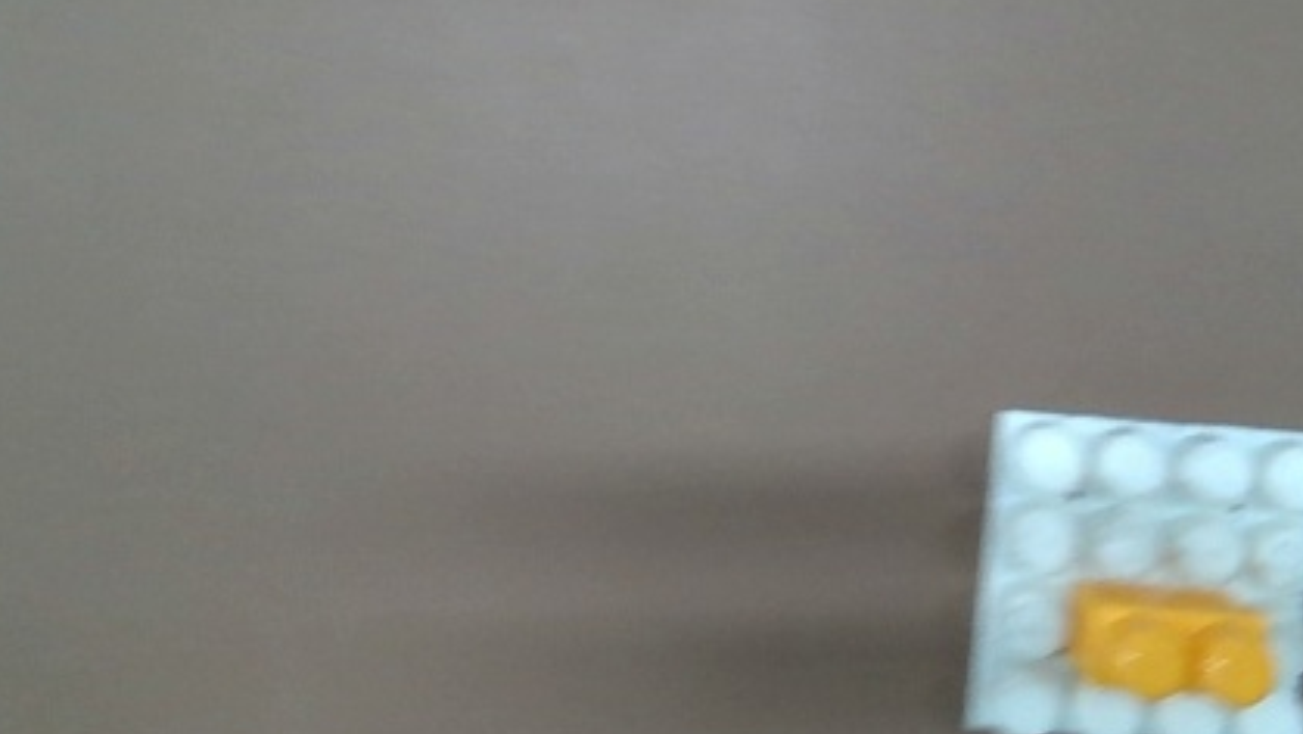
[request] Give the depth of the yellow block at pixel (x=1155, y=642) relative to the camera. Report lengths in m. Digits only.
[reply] 0.429
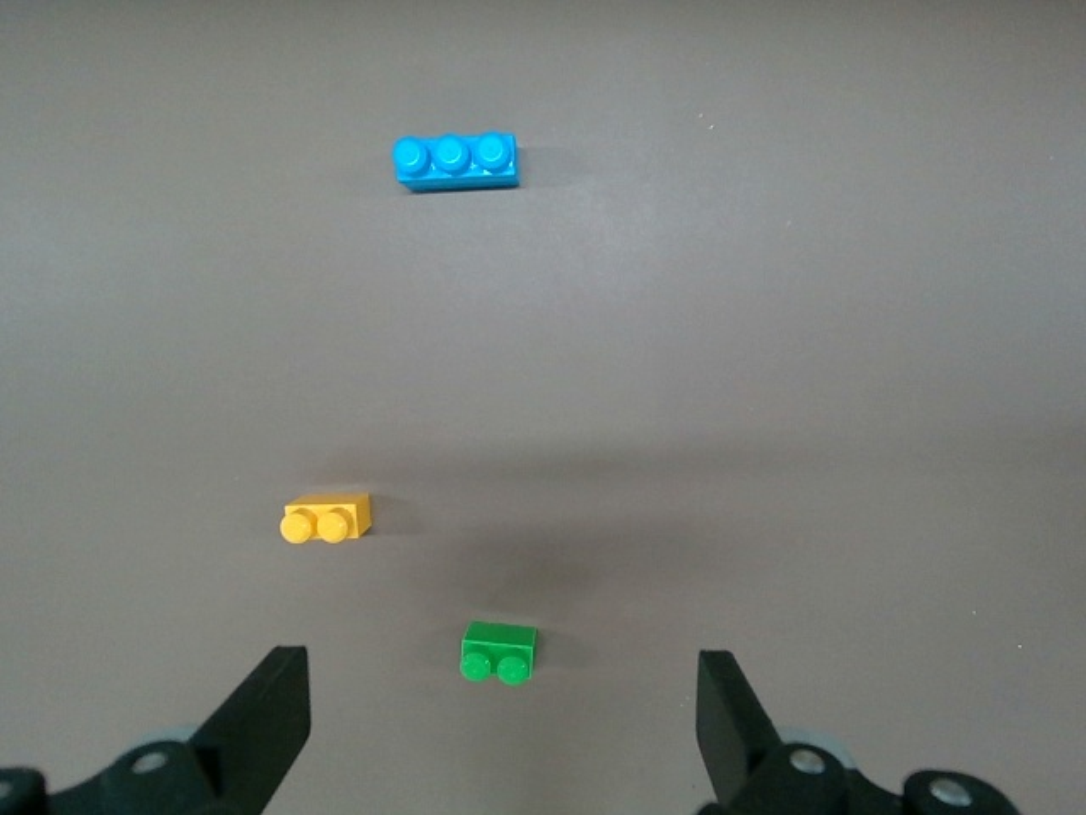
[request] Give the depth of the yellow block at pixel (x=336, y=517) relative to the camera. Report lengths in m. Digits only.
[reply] 0.548
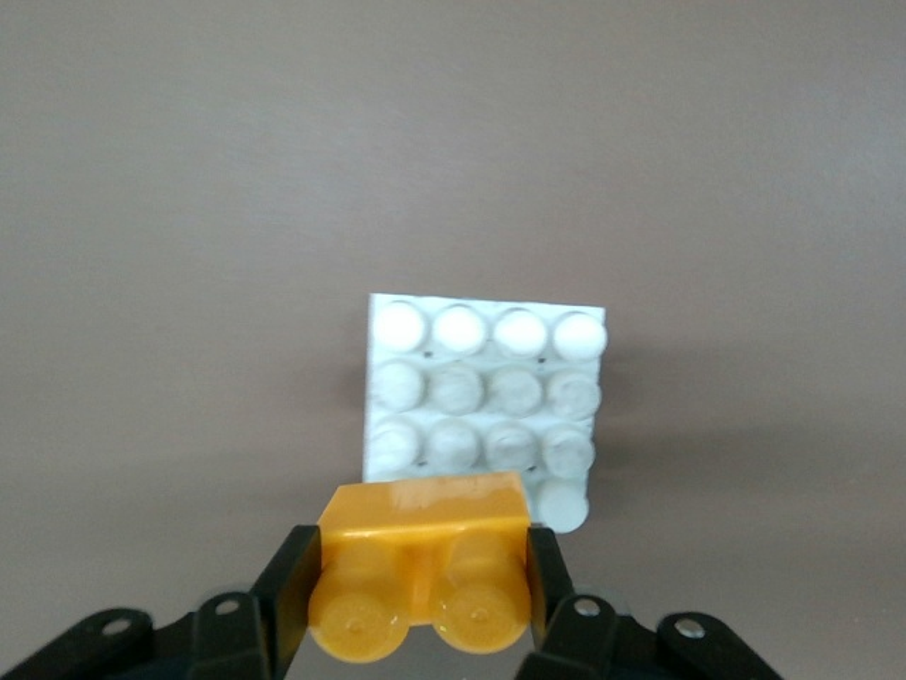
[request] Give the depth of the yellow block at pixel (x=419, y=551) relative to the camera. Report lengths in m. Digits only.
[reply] 0.150
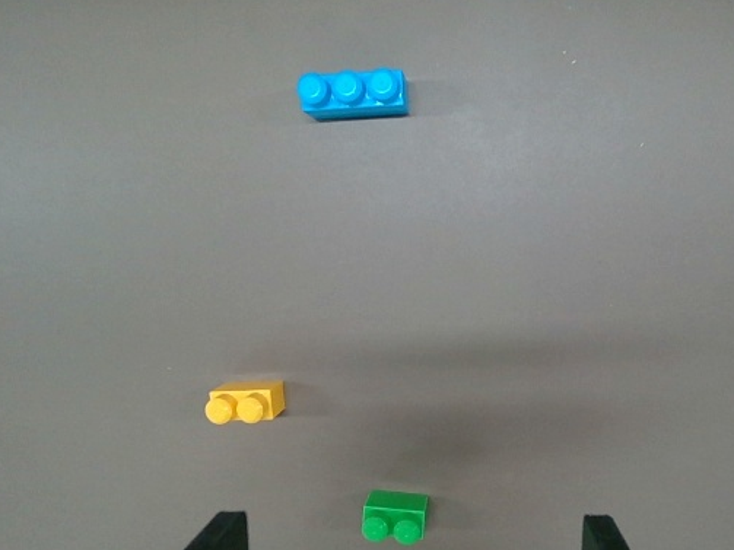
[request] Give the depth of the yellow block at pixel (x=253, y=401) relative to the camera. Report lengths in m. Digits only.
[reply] 0.547
